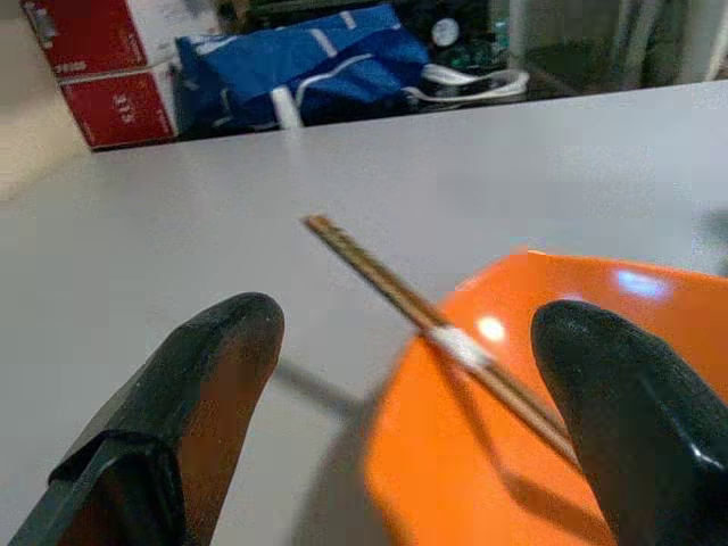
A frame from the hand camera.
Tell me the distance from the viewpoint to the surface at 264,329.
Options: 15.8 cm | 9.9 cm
9.9 cm
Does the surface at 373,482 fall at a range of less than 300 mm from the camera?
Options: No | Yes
Yes
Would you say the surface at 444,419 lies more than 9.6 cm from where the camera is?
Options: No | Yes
Yes
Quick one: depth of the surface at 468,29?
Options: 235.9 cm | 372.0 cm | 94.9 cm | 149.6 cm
94.9 cm
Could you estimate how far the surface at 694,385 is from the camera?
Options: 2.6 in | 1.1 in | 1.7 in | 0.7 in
2.6 in
